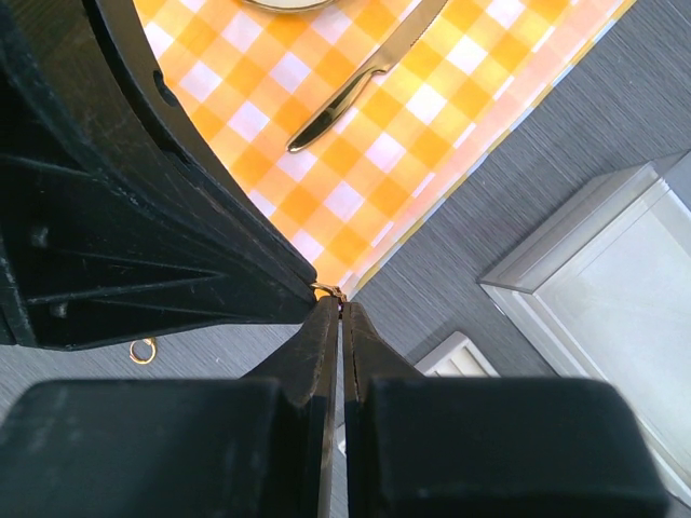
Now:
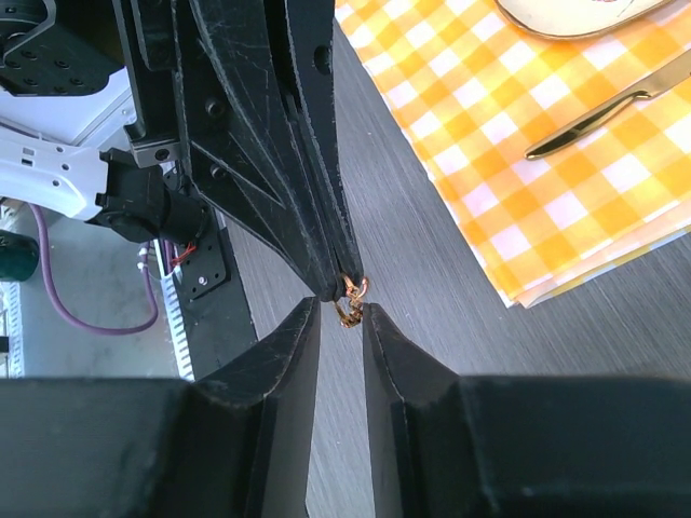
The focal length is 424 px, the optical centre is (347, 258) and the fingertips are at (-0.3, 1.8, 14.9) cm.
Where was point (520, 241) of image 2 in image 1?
[312, 244]
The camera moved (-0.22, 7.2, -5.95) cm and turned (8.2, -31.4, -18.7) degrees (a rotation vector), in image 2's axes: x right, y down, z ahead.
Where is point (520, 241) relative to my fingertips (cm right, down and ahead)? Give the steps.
In image 1: (312, 244)
Lens distortion: small
Without the rotation = (312, 244) rotated by (-8.2, 31.4, 18.7) degrees = (553, 337)
Disparity in y = 337 − 241 = 96 px
Pixels from centre = 337 − 258 = 79 px
Depth = (focal length × move down − pixels from centre × move ahead) ÷ disparity = (424 × 7.2 − 79 × (-5.95)) ÷ 96 = (3052.8 − (-470.05)) ÷ 96 = 3522.85 ÷ 96 = 36.7 cm
Right of the camera = (x − centre x) × depth ÷ focal length = (520 − 347) × 36.7 ÷ 424 = 15.0 cm
Down from the camera = (y − centre y) × depth ÷ focal length = (241 − 258) × 36.7 ÷ 424 = -1.5 cm
Offset = (right, down, depth) − fingertips = (15.0, -1.5, 36.7) − (-0.3, 1.8, 14.9) = (15.3, -3.3, 21.8) cm
Would the fingertips close on that exact spot? no
